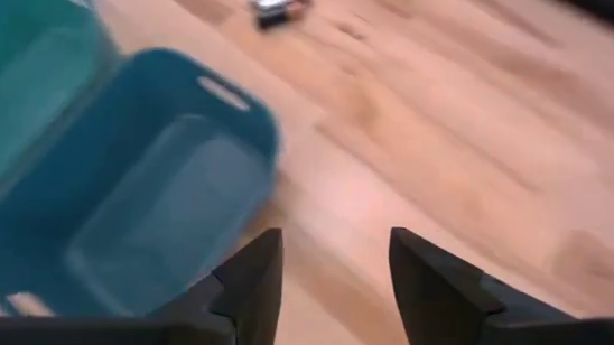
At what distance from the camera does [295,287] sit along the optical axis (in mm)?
286

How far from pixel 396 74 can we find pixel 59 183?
11.71 inches

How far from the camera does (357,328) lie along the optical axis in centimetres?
27.2

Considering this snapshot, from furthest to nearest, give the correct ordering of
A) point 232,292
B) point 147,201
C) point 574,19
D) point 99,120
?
point 574,19 > point 147,201 > point 99,120 > point 232,292

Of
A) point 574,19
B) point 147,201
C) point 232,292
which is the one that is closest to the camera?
point 232,292

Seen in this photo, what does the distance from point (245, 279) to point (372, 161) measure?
0.838ft

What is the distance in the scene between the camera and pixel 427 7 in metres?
0.367

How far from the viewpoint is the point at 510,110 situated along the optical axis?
32.2 cm

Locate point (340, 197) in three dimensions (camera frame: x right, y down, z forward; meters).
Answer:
(0.028, 0.021, 0.309)

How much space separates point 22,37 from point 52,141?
18.8 centimetres

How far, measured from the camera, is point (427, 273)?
0.079m

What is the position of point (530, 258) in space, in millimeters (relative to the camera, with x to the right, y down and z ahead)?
(171, 66, 279)

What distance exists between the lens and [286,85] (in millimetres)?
351

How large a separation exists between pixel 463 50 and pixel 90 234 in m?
0.375

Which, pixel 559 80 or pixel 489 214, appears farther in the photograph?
pixel 559 80

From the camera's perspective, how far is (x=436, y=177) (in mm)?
307

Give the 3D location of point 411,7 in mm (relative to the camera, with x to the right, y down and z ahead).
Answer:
(104, -164, 369)

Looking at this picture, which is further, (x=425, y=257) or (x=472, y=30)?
(x=472, y=30)

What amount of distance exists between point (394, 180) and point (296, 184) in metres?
0.083

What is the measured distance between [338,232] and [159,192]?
16.1cm

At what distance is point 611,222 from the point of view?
0.283 meters

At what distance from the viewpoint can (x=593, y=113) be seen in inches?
12.37

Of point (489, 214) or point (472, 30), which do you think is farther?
point (472, 30)
